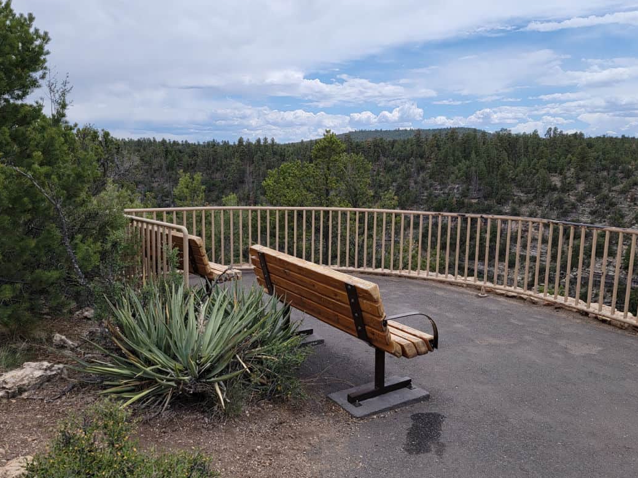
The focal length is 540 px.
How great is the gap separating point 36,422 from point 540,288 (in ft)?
23.1

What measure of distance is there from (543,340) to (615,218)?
46347 millimetres

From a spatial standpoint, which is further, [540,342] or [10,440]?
[540,342]

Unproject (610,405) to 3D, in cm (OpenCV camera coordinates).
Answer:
(214, 122, 397)

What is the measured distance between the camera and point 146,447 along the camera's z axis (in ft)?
10.1

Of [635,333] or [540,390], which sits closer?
[540,390]

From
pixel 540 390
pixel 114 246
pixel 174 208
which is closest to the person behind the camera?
pixel 540 390

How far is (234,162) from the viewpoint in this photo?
6056 centimetres

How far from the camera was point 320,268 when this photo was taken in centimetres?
396

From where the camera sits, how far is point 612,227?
5797mm

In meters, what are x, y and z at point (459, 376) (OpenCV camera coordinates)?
(1.16, 1.14, 4.47)

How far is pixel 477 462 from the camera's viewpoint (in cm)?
312

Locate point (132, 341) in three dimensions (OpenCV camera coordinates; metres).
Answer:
(-1.33, 0.73, 3.84)

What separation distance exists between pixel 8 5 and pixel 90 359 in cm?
327

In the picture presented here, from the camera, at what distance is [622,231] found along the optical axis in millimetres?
5759

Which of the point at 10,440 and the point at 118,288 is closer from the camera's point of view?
the point at 10,440

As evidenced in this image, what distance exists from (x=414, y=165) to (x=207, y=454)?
52613mm

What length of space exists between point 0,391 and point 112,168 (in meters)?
14.7

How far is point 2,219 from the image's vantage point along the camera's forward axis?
4171 millimetres

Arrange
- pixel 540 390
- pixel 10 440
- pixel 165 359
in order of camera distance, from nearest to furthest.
pixel 10 440
pixel 165 359
pixel 540 390

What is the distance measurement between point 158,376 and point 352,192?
28.5 meters

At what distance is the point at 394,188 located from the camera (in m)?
47.9

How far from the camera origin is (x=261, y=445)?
10.5 ft
